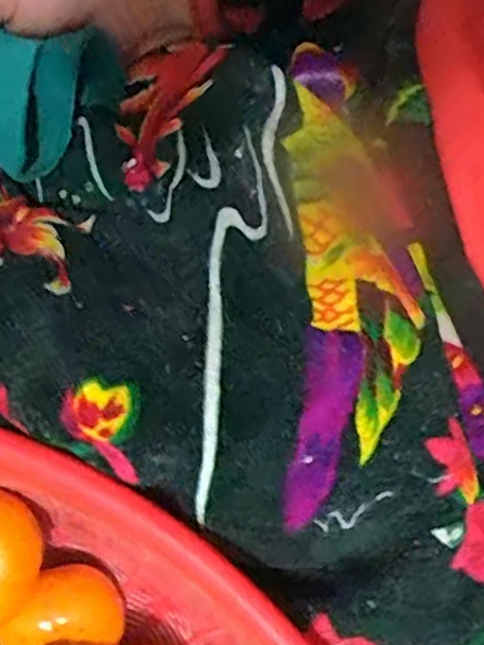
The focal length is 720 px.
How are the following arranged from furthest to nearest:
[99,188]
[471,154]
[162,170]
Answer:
[99,188], [162,170], [471,154]

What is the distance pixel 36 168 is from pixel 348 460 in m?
0.202

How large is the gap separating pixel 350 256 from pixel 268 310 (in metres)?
0.039

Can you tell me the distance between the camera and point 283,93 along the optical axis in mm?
322

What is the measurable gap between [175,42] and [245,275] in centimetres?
17.1

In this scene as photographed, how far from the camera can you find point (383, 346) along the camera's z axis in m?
0.278

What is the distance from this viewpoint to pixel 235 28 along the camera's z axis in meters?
0.355

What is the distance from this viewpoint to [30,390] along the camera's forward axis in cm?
26.4

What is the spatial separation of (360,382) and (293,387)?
0.087 ft

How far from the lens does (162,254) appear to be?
29.3cm

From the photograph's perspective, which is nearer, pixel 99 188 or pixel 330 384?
pixel 330 384

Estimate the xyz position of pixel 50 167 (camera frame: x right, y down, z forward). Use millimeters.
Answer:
(-94, -76, 350)

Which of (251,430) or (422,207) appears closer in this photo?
(251,430)

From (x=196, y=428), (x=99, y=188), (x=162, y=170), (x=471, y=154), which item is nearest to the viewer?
(x=196, y=428)

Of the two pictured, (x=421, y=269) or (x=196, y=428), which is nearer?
(x=196, y=428)

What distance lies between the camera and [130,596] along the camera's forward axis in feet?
1.238

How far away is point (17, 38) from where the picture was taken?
370mm

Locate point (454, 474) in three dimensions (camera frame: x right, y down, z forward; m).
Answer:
(0.079, 0.057, 0.269)

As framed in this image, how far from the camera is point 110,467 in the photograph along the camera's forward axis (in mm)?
267

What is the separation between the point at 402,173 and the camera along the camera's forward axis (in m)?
0.326

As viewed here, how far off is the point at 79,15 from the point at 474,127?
8.24 inches

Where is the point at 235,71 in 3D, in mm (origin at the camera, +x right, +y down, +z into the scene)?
(-3, -114, 331)

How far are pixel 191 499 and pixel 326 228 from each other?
117mm
